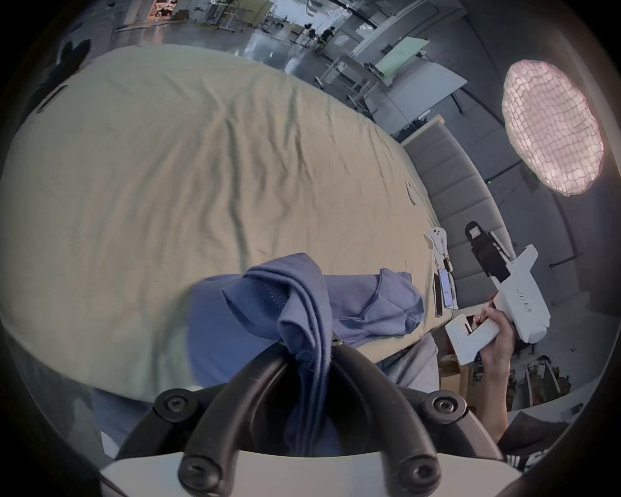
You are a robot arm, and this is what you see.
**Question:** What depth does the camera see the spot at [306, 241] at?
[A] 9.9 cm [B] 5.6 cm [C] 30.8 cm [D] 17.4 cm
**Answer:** C

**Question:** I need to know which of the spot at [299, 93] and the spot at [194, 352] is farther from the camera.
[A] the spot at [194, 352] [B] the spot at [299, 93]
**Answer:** B

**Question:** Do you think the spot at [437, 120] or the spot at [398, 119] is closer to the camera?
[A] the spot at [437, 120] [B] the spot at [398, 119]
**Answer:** A

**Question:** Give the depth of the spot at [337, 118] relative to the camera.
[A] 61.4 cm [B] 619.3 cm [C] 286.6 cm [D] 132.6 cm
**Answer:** A

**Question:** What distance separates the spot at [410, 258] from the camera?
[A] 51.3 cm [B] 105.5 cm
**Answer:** A

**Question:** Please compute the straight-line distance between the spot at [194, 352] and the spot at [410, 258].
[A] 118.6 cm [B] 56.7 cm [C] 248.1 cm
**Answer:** B

